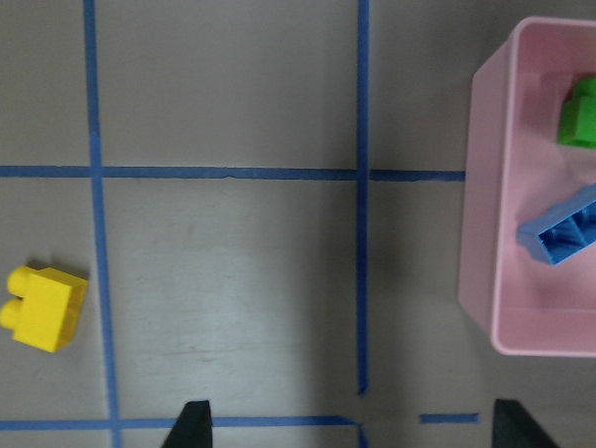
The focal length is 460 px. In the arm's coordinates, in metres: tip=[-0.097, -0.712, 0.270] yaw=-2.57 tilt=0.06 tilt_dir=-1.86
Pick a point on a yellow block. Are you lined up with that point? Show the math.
Yellow block: pixel (43, 318)
Going straight down, the gripper lands at: (320, 282)
Error right in the image ≈ -0.241 m
Error up in the image ≈ -0.021 m
Image right, in the arm's axes = (cos(yaw), sin(yaw)) = (cos(-2.57), sin(-2.57)) = (-0.841, -0.541)
Image up, in the arm's axes = (-sin(yaw), cos(yaw)) = (0.541, -0.841)
Move = error right × image right + error up × image up = -0.241 × (-0.841, -0.541) + (-0.021) × (0.541, -0.841) = (0.191, 0.148) m
Target = tip + move = (-0.097, -0.712) + (0.191, 0.148) = (0.094, -0.564) m
Distance to move = √(0.191² + 0.148²) = 0.242 m
Lined up (within 0.02 m)? 0.242 ≥ 0.02, so no
